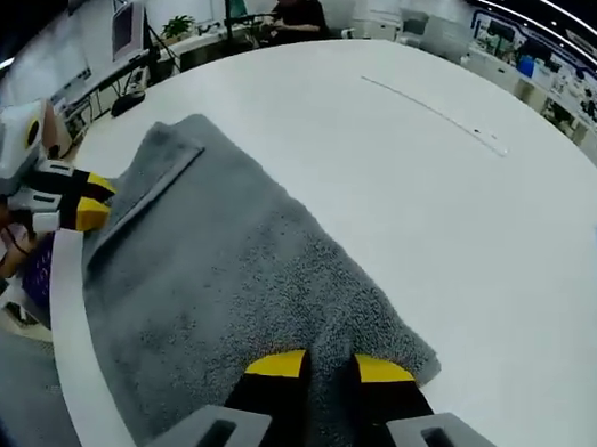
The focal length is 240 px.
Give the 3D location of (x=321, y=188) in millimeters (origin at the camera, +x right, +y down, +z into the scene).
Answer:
(19, -30, 205)

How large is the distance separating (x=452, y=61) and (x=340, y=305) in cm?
241.5

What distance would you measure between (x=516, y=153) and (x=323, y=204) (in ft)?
1.084

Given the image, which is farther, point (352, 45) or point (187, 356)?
point (352, 45)

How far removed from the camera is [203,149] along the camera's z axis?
0.215m

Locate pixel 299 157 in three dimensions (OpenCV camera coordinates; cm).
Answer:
(0.0, -6.5, 23.3)

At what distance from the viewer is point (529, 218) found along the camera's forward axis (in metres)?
0.172

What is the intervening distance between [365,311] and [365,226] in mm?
88

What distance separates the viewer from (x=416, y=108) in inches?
12.02

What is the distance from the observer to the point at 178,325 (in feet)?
0.369

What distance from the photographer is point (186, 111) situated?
345mm

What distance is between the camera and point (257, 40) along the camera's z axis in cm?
158.7

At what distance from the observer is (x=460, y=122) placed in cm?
28.7

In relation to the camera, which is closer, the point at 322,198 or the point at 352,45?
the point at 322,198

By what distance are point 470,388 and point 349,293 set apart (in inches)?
4.32

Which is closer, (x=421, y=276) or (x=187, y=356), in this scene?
(x=187, y=356)

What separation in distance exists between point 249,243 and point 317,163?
0.121 metres

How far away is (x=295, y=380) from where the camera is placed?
7.5 centimetres

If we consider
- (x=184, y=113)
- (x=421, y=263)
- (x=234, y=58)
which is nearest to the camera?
(x=421, y=263)

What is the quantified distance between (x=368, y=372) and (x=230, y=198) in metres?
0.138

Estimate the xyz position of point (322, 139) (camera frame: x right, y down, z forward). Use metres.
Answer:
(0.025, -0.092, 0.251)

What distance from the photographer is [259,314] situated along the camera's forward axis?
11.2 cm

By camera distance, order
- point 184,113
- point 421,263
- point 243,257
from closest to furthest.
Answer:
point 243,257
point 421,263
point 184,113
